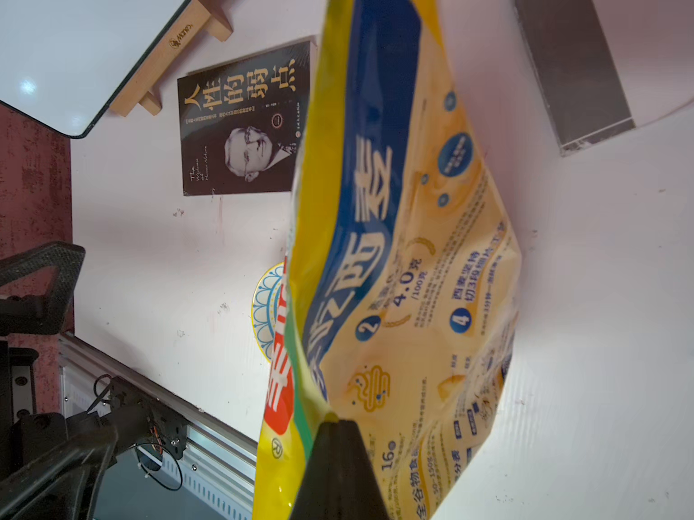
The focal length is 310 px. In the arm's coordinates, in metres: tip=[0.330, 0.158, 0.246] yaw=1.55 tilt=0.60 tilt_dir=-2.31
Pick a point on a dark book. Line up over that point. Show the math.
Dark book: pixel (244, 122)
Going straight down, the gripper lands at: (444, 302)
Offset right in the image ≈ -0.234 m
Offset up in the image ≈ 0.187 m
Image right, in the arm's axes = (cos(yaw), sin(yaw)) = (cos(1.55), sin(1.55)) = (0.021, 1.000)
Image up, in the arm's axes = (-sin(yaw), cos(yaw)) = (-1.000, 0.021)
Move = offset right × image right + offset up × image up = -0.234 × (0.021, 1.000) + 0.187 × (-1.000, 0.021) = (-0.192, -0.230) m
New position = tip + move = (0.330, 0.158) + (-0.192, -0.230) = (0.138, -0.072) m
Distance to move = √((-0.192)² + (-0.230)²) = 0.300 m
Already lined up (within 0.02 m)? 0.300 ≥ 0.02, so no
